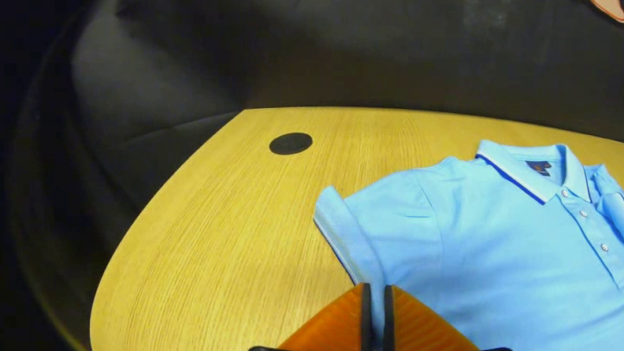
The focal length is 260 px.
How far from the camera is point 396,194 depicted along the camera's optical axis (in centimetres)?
21.1

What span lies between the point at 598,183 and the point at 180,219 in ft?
1.60

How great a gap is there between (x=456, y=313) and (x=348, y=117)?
0.32 metres

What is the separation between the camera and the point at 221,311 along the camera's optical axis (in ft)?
0.46

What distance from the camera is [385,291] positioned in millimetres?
123

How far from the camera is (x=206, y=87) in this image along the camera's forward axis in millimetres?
392

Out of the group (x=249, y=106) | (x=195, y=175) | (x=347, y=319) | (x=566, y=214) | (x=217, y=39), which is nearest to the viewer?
(x=347, y=319)

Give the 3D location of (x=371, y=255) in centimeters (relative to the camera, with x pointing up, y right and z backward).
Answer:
(-6.0, 3.7, -15.3)

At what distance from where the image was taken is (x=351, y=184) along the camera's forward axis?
234 millimetres

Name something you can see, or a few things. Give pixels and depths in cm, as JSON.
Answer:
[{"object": "sleeve", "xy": [351, 230], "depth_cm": 17.0}, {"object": "shirt", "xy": [508, 270], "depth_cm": 12.9}]

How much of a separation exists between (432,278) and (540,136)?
377 millimetres

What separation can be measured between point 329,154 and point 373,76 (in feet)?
0.55

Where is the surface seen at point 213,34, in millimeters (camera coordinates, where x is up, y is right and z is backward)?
(251, -177, -325)

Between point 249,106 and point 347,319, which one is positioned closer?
point 347,319

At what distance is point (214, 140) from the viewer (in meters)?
0.34

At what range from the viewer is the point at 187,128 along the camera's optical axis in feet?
1.44

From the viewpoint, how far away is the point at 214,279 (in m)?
0.16

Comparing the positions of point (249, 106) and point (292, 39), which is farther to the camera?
point (249, 106)
